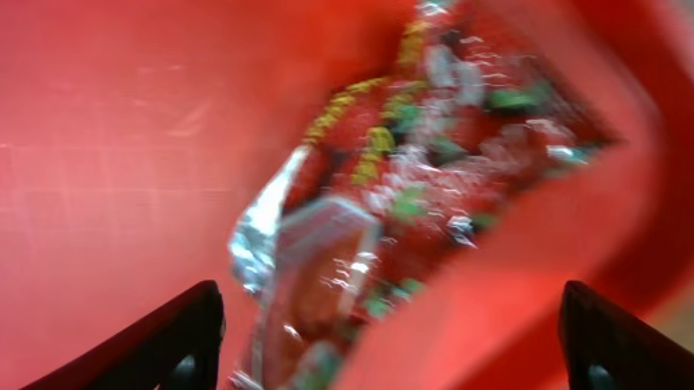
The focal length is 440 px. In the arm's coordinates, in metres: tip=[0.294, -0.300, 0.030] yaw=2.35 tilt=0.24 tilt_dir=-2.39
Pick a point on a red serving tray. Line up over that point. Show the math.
Red serving tray: at (171, 24)
Where the gripper would land: (391, 235)
Offset right in the picture ≈ -0.059 m
Offset up in the picture ≈ 0.060 m
Picture right, in the arm's axes = (cos(yaw), sin(yaw)) = (cos(2.35), sin(2.35)) = (-0.703, 0.711)
Picture up, in the arm's axes = (-sin(yaw), cos(yaw)) = (-0.711, -0.703)
Move = offset right · picture right + offset up · picture up = -0.059 · (-0.703, 0.711) + 0.060 · (-0.711, -0.703) = (-0.001, -0.084) m
Target = tip + move = (0.294, -0.300) + (-0.001, -0.084) = (0.293, -0.384) m
Distance to move = √((-0.001)² + (-0.084)²) = 0.084 m
Lined up to begin with (within 0.02 m)? 0.084 ≥ 0.02, so no
